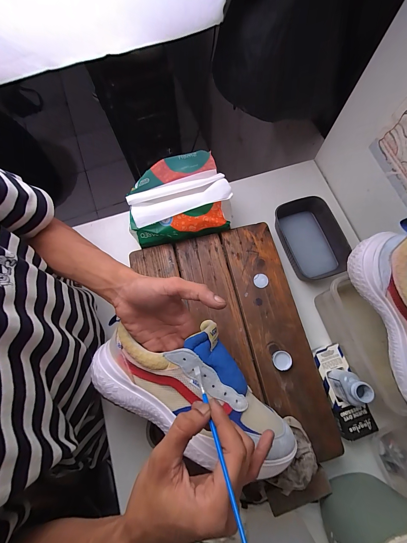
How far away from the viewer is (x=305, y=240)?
0.533 meters

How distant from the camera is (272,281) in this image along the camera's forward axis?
449mm

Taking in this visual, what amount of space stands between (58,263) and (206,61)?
0.860 metres

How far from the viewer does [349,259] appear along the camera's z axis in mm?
372

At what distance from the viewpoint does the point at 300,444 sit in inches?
13.67

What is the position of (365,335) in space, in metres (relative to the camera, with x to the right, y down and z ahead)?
(0.305, 0.121, 0.446)

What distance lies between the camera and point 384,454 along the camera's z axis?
391mm

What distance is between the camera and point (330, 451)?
368 millimetres

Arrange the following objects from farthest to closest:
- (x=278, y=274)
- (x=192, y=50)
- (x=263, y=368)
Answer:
(x=192, y=50), (x=278, y=274), (x=263, y=368)

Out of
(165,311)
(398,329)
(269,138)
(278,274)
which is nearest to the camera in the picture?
(165,311)

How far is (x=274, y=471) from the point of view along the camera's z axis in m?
0.286

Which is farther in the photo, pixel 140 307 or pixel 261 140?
pixel 261 140

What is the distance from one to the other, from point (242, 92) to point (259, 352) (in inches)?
19.94

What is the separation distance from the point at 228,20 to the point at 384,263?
463 mm

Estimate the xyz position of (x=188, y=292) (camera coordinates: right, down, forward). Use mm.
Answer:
(-17, 24, 270)

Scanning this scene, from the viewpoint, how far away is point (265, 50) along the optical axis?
412 mm

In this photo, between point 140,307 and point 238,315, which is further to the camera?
point 238,315

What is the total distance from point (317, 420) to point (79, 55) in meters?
0.667

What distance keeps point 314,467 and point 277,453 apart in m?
0.093

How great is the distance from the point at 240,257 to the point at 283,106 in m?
0.340

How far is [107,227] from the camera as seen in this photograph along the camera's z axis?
1.815 feet

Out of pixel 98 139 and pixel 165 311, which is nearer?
pixel 165 311

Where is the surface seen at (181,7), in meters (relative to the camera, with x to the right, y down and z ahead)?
(-0.031, -0.359, 0.323)
